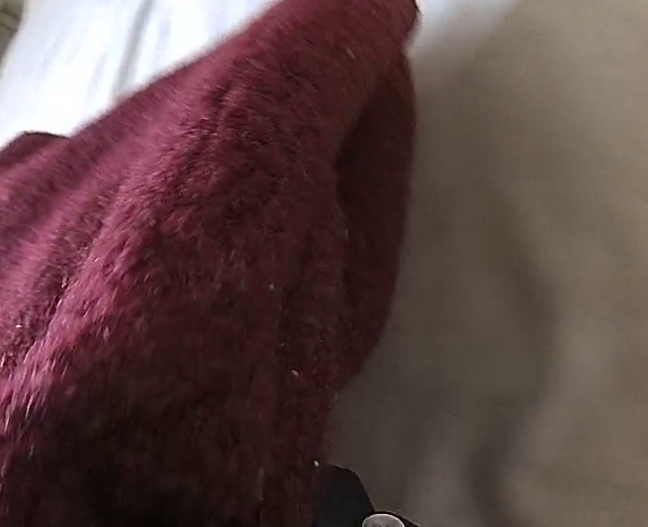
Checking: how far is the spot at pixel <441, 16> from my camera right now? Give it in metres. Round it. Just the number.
0.21

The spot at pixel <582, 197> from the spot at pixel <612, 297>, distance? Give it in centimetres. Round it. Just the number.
3

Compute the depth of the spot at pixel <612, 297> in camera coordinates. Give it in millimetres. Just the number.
130

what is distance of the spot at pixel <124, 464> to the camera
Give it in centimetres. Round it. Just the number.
7

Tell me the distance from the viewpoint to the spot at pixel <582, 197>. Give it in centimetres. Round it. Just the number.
15

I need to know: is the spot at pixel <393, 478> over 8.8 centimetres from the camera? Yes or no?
Yes.

